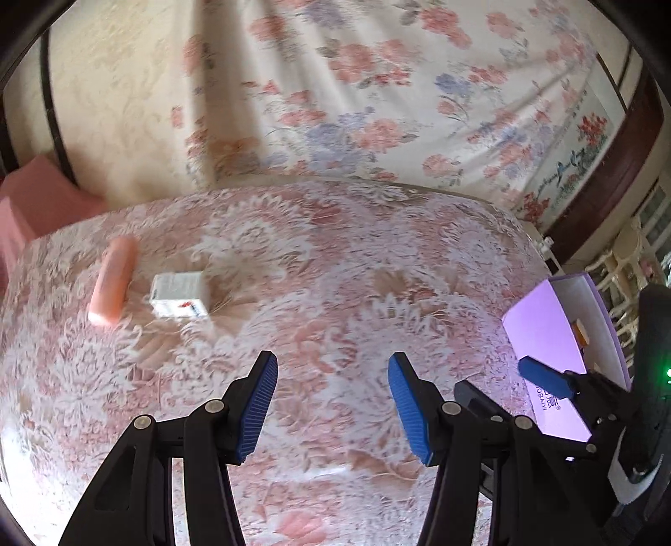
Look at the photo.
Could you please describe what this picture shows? Black robot grippers with blue pads reach over a table with a patterned cloth, where an orange cylindrical object and a small white box lie, with an open purple box off to the right.
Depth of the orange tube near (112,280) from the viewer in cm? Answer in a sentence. That's 25.7 centimetres.
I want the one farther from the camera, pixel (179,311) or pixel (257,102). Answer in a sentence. The farther one is pixel (257,102).
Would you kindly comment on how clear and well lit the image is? The image is well lit and reasonably clear, with a bright patch at the lower left.
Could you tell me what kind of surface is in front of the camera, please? It is a table covered with a pink and white floral cloth.
